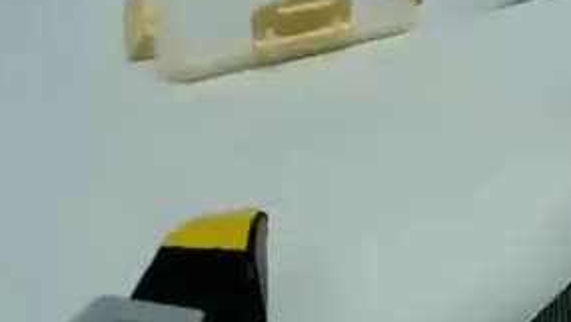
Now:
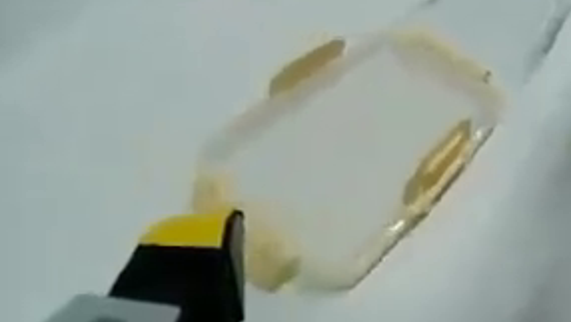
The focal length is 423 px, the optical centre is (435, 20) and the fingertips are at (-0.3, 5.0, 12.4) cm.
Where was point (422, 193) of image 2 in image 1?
[272, 35]
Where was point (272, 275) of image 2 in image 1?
[134, 41]
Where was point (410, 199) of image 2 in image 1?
[257, 32]
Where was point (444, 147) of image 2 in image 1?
[305, 2]
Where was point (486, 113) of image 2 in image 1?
[399, 19]
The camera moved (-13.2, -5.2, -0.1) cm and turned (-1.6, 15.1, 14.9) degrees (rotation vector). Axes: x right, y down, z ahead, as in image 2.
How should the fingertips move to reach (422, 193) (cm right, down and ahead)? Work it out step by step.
Same point in image 1: (272, 35)
Lens distortion: small
Without the rotation = (272, 35) rotated by (1.6, -15.1, -14.9) degrees = (138, 88)
Parallax in x = 138 - 422 = -284 px
Pixels from centre = 138 - 435 = -297 px
Depth = (focal length * move right - pixels from centre * move ahead) / parallax = (423 * (-13.2) - (-297) * (-0.1)) / (-284) = (-5583.6 - 29.7) / (-284) = -5613.3 / (-284) = 19.8 cm
Right of the camera ≈ -0.7 cm
Down from the camera ≈ 8.6 cm
From the fingertips = (right, down, depth) - fingertips = (-0.7, 8.6, 19.8) - (-0.3, 5.0, 12.4) = (-0.4, 3.6, 7.4) cm
Between the fingers? no
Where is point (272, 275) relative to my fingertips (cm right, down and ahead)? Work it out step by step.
Same point in image 1: (134, 41)
Lens distortion: too large to triangulate
Depth by eye ≈ 15.0 cm
Right of the camera ≈ -7.1 cm
Down from the camera ≈ 11.1 cm
From the fingertips = (right, down, depth) - fingertips = (-7.1, 11.1, 15.0) - (-0.3, 5.0, 12.4) = (-6.8, 6.1, 2.6) cm
Between the fingers? no
